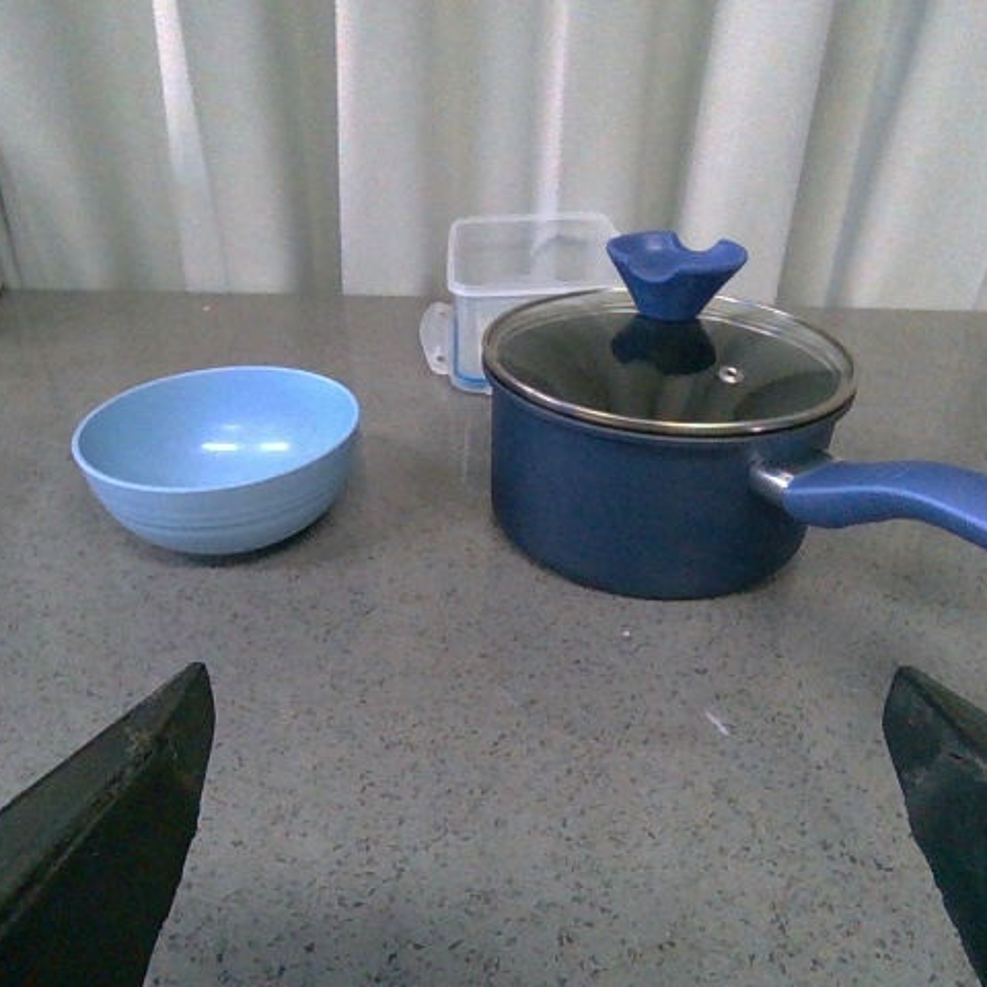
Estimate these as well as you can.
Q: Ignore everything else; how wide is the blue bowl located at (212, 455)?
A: Approximately 12.3 cm
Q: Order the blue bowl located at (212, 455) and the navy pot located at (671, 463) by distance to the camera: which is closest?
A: The navy pot
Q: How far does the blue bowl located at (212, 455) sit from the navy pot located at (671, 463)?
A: Approximately 25.4 cm
